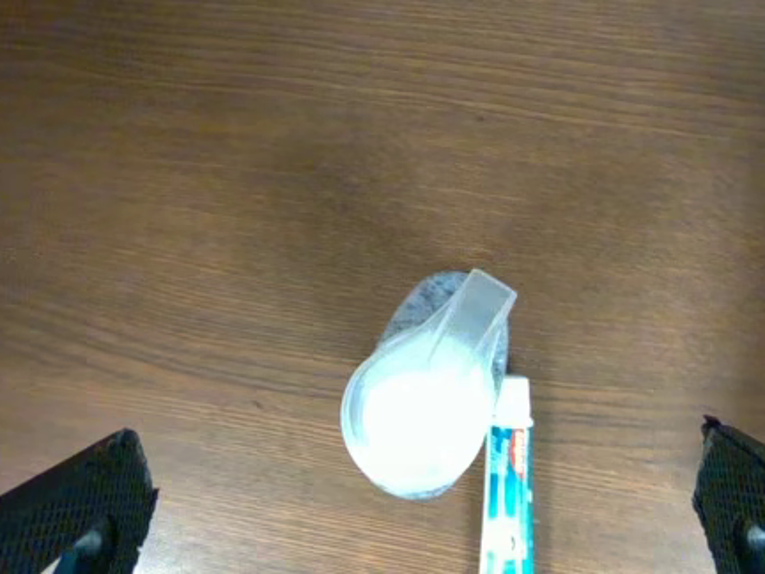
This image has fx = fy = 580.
To center the toothpaste tube at pixel [507, 500] on the gripper's axis, what sideways and vertical motion is required?
3.8 cm to the right; 15.2 cm down
Depth estimate for the toothpaste tube at pixel [507, 500], please.
around 27.3 cm
What is the separation between the fingertips and the round white cap at pixel [510, 415]?
around 18.9 cm
